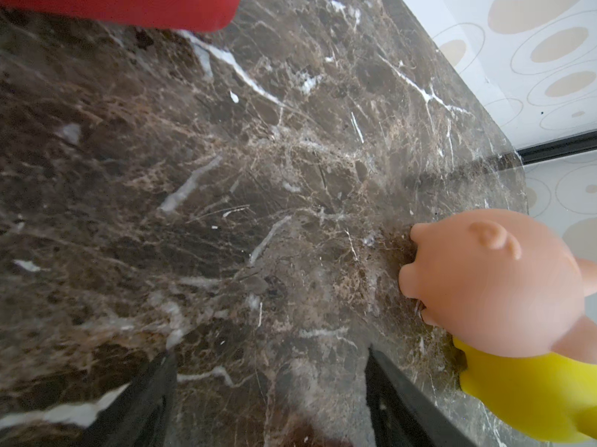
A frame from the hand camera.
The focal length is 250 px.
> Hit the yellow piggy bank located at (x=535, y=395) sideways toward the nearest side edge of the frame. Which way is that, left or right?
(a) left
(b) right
b
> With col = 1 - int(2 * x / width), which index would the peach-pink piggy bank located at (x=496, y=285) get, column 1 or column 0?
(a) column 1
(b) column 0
b
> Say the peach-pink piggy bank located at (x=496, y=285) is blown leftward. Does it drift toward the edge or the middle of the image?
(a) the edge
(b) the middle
b
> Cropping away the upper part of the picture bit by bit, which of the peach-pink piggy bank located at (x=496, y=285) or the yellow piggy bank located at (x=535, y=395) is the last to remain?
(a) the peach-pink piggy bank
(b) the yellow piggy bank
b
